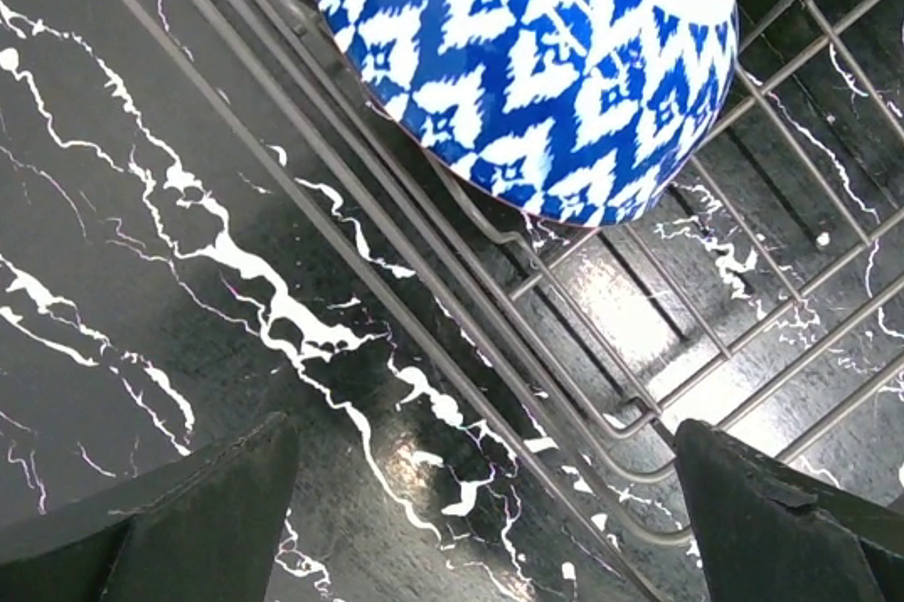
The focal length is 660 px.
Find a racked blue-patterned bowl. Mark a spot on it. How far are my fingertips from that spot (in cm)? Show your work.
Where the fingertips would meet: pixel (488, 432), depth ≈ 14.9 cm
Racked blue-patterned bowl: pixel (559, 68), depth ≈ 12.7 cm
Ahead = object depth - fingertip depth = 12.7 - 14.9 = -2.2 cm
Right of the fingertips ≈ 1.4 cm
Down from the fingertips ≈ -7.4 cm
Distance = sqrt(ahead^2 + right^2 + down^2) = sqrt((-2.2)^2 + 1.4^2 + (-7.4)^2) = 7.8 cm
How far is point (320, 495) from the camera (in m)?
0.240
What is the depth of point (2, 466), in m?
0.235
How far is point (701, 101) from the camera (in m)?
0.146
